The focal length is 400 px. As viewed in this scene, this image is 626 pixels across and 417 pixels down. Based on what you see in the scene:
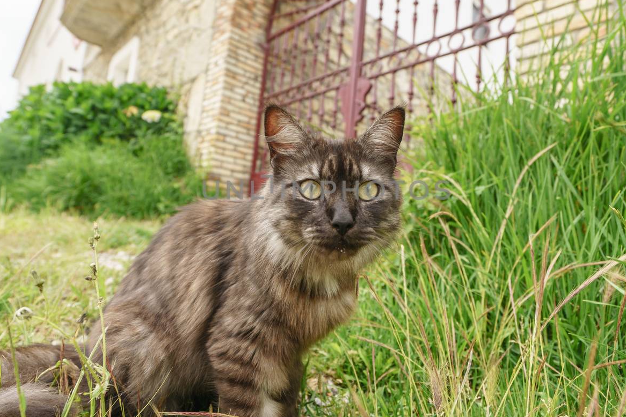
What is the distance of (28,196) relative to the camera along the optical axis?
5052 millimetres

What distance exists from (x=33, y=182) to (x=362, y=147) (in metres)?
5.14

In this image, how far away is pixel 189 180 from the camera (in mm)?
5404

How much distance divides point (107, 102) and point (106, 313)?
17.8 feet

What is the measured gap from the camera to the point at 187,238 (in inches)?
60.6

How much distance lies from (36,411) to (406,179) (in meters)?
1.86

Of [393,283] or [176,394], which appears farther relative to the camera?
[393,283]

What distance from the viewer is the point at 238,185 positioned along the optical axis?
222 inches

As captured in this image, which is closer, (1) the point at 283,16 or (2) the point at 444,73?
(1) the point at 283,16

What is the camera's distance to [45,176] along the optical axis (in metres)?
5.00

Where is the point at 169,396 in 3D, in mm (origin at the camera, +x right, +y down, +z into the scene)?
(-484, 635, 1405)

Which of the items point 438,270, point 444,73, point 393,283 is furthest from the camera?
point 444,73

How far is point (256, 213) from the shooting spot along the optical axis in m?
1.42

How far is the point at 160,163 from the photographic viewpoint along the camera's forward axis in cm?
563

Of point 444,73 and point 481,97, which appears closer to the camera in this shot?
point 481,97

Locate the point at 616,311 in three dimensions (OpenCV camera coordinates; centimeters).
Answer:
(98, 33, 128)

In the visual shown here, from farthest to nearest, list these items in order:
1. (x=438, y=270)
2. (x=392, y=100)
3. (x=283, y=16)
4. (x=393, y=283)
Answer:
(x=283, y=16), (x=392, y=100), (x=393, y=283), (x=438, y=270)

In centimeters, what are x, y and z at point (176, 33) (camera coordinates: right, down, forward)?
(-238, -307, 691)

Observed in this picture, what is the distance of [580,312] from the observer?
1.39 metres

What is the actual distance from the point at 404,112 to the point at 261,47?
5210 mm

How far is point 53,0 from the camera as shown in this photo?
15.5 meters

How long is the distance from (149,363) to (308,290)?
1.83ft

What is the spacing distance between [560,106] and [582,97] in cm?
20
